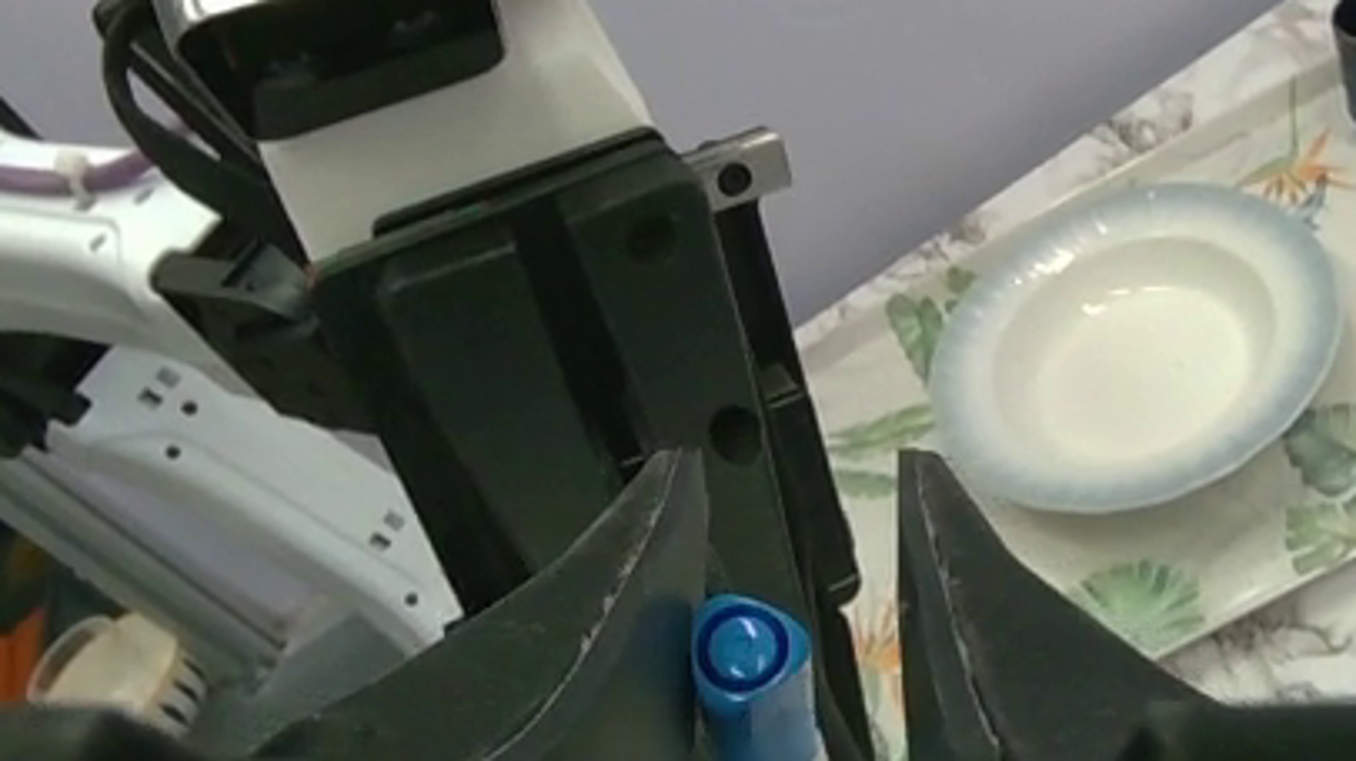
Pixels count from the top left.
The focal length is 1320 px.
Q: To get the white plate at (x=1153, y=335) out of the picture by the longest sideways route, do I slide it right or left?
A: left
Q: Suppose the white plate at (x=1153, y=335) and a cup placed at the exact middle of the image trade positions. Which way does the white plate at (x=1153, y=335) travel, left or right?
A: left
